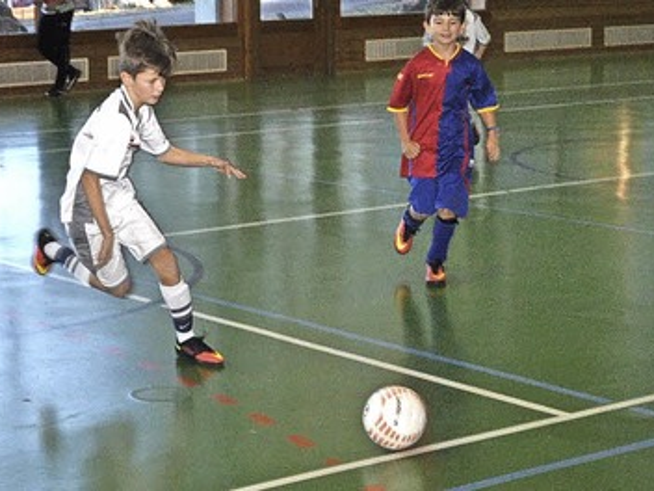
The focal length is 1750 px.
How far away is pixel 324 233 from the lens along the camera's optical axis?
12944 millimetres

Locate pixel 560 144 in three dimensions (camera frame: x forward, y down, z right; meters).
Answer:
(18.30, -1.05, 2.43)

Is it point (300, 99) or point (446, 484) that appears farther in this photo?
point (300, 99)

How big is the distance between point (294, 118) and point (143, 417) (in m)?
13.3

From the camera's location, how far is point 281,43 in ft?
89.6

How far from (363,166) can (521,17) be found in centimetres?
1442

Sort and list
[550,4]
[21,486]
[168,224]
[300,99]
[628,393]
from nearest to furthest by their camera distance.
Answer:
[21,486], [628,393], [168,224], [300,99], [550,4]

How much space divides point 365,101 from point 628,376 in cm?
1467

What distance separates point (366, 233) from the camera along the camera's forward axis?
12947 millimetres

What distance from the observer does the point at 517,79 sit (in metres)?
26.7

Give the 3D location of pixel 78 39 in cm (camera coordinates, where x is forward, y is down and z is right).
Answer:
(2469, -291, -352)

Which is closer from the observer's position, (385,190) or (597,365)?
(597,365)

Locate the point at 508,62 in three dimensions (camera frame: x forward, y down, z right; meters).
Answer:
(29.92, -3.12, 3.08)

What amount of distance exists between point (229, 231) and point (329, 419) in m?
5.27

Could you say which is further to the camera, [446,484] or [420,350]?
[420,350]

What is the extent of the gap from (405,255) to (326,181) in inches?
146

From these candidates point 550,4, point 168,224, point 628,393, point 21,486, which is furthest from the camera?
point 550,4

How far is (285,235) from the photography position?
12911 mm

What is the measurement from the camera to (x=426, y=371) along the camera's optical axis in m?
8.86

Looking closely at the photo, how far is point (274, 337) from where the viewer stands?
9.59 meters

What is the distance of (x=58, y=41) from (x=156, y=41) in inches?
623

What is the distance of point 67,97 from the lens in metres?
23.9

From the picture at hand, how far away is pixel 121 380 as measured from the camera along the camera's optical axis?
8.64 meters
